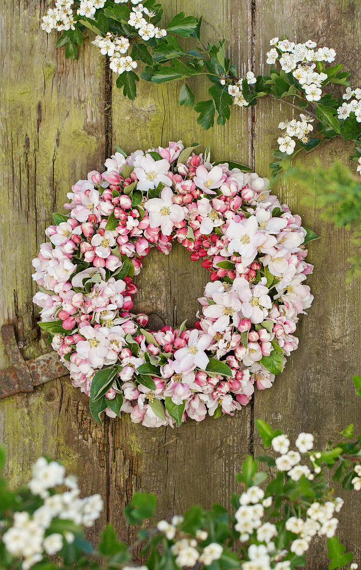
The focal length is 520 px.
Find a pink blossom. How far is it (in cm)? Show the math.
Location: (245, 238)
Opposite edges: (242, 219), (247, 264)
Span in the image = √((247 - 242)² + (264 - 219)²) = 45 px
Real span ≈ 4.5 cm
Distance = focal length · real span / span in the image = 520 · 4.5 / 45 = 52.0 cm
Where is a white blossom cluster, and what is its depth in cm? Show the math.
Location: (302, 63)
Opposite edges: (272, 38), (322, 81)
Span in the image = √((322 - 272)² + (81 - 38)²) = 66 px
Real span ≈ 6.6 cm
Distance = focal length · real span / span in the image = 520 · 6.6 / 66 = 52.0 cm
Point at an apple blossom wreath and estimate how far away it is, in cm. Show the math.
Location: (228, 298)
Opposite edges: (132, 419), (207, 152)
Span in the image = √((207 - 132)² + (419 - 152)²) = 277 px
Real span ≈ 28.7 cm
Distance = focal length · real span / span in the image = 520 · 28.7 / 277 = 53.9 cm
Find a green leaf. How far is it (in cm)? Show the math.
Location: (221, 102)
Opposite edges: (216, 85), (225, 124)
Span in the image = √((225 - 216)² + (124 - 85)²) = 40 px
Real span ≈ 4.0 cm
Distance = focal length · real span / span in the image = 520 · 4.0 / 40 = 52.0 cm
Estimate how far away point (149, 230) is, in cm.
54.1
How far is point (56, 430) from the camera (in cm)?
60.7
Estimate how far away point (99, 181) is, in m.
0.550
